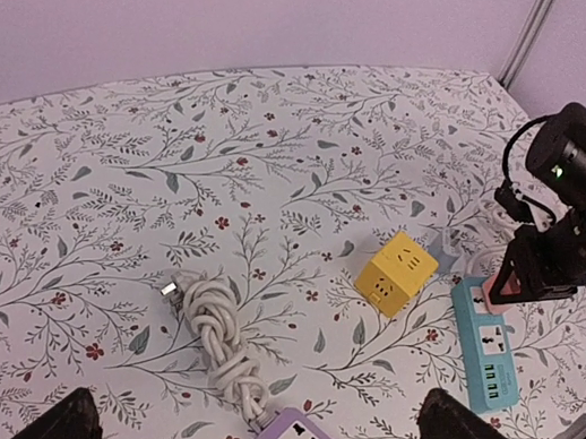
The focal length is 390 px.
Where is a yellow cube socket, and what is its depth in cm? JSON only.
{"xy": [395, 275], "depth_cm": 36.7}
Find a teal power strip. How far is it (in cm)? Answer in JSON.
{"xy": [493, 389], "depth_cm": 33.6}
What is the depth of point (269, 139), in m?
0.551
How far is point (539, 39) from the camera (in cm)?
67.1
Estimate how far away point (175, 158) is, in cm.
51.3
